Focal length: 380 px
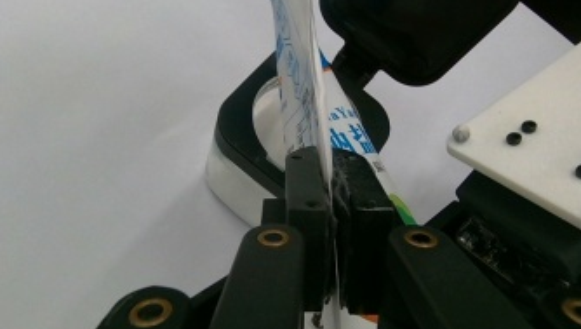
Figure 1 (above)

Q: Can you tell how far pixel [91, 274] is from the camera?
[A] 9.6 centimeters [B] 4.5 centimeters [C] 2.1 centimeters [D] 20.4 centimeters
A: [D] 20.4 centimeters
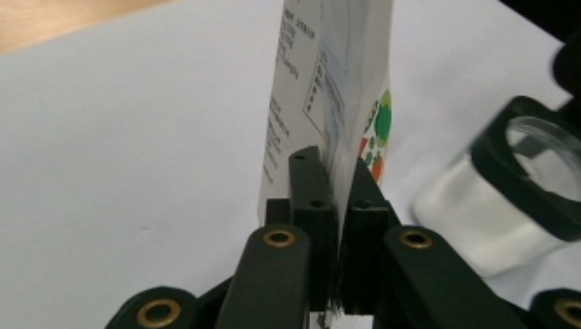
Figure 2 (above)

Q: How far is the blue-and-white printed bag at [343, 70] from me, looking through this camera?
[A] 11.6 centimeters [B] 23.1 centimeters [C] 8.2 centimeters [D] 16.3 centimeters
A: [C] 8.2 centimeters
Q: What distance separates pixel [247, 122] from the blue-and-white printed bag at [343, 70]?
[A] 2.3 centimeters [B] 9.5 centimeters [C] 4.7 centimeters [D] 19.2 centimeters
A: [D] 19.2 centimeters
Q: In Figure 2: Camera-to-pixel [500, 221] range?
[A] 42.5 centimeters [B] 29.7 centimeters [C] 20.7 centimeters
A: [C] 20.7 centimeters
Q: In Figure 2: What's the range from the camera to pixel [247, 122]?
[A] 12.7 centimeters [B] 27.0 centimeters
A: [B] 27.0 centimeters
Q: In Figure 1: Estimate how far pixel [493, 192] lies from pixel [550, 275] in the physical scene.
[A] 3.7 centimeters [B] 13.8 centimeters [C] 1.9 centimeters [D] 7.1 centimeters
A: [A] 3.7 centimeters
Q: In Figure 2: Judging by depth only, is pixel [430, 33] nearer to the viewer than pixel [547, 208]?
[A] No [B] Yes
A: [A] No
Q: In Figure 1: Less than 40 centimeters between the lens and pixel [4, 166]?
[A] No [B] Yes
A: [B] Yes
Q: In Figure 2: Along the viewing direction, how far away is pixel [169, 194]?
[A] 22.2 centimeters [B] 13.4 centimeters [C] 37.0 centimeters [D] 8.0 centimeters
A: [A] 22.2 centimeters
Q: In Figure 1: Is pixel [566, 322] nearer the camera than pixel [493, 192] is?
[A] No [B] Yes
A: [B] Yes
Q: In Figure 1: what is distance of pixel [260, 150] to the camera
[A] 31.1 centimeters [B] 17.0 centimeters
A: [B] 17.0 centimeters
